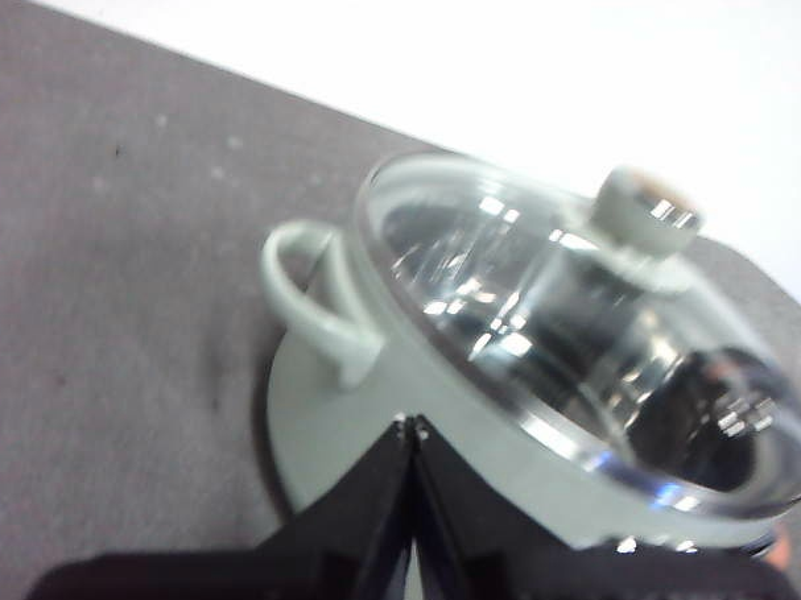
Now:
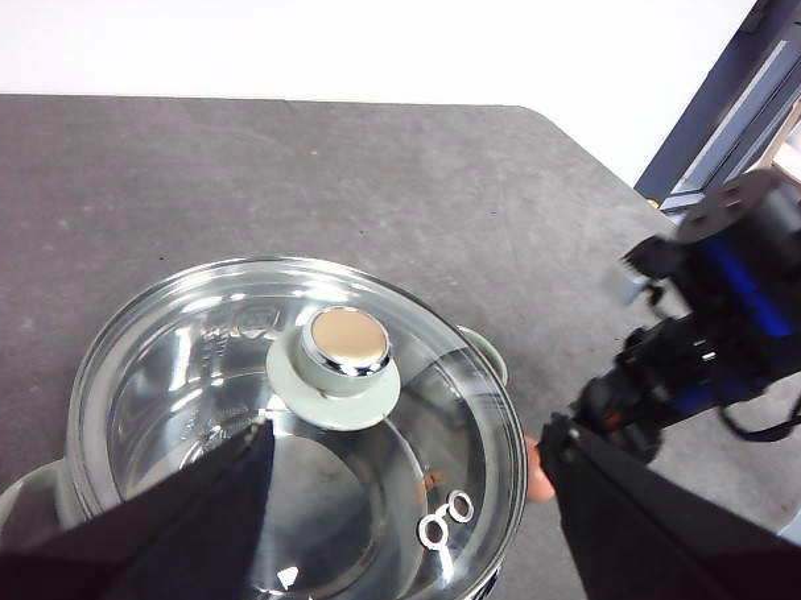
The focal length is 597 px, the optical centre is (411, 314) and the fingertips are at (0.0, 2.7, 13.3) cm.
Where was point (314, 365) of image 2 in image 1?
[626, 198]
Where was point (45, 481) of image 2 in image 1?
[317, 244]
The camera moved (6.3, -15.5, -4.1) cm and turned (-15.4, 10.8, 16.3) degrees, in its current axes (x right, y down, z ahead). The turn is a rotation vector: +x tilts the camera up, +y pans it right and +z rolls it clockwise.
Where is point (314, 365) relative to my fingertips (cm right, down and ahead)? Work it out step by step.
Same point in image 1: (626, 198)
Lens distortion: small
Corrected for the turn = (626, 198) rotated by (15.4, -10.8, -16.3) degrees = (456, -16)
Disparity in y = -16 − 365 = -381 px
Pixels from centre = -16 − 314 = -330 px
Depth = (focal length × move down − pixels from centre × move ahead) ÷ disparity = (597 × (-15.5) − (-330) × (-4.1)) ÷ (-381) = (-9253.5 − 1353) ÷ (-381) = -10606.5 ÷ (-381) = 27.8 cm
Right of the camera = (x − centre x) × depth ÷ focal length = (314 − 411) × 27.8 ÷ 597 = -4.5 cm
Down from the camera = (y − centre y) × depth ÷ focal length = (365 − 314) × 27.8 ÷ 597 = 2.4 cm
Offset = (right, down, depth) − fingertips = (-4.5, 2.4, 27.8) − (0.0, 2.7, 13.3) = (-4.5, -0.3, 14.5) cm
Is that point where the fingertips would close? no
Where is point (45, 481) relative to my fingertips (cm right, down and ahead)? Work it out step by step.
Same point in image 1: (317, 244)
Lens distortion: small
Corrected for the turn = (317, 244) rotated by (15.4, -10.8, -16.3) degrees = (144, 116)
Disparity in y = 116 − 481 = -365 px
Pixels from centre = 116 − 314 = -198 px
Depth = (focal length × move down − pixels from centre × move ahead) ÷ disparity = (597 × (-15.5) − (-198) × (-4.1)) ÷ (-365) = (-9253.5 − 811.8) ÷ (-365) = -10065.3 ÷ (-365) = 27.6 cm
Right of the camera ≈ -16.7 cm
Down from the camera ≈ 7.7 cm
Offset = (right, down, depth) − fingertips = (-16.7, 7.7, 27.6) − (0.0, 2.7, 13.3) = (-16.7, 5.0, 14.3) cm
Is that point where the fingertips would close? no
